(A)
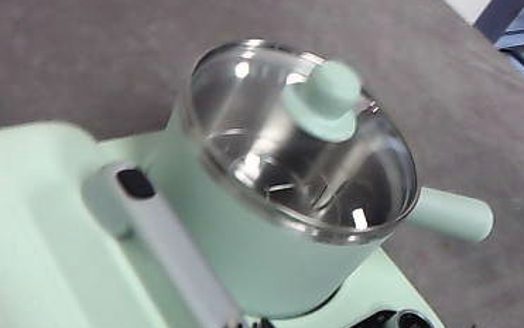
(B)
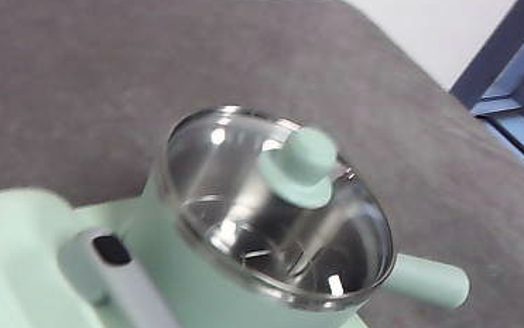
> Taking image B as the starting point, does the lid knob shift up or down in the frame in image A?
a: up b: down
a: up
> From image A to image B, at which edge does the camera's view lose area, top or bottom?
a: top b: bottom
b: bottom
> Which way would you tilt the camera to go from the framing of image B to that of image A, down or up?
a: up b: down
b: down
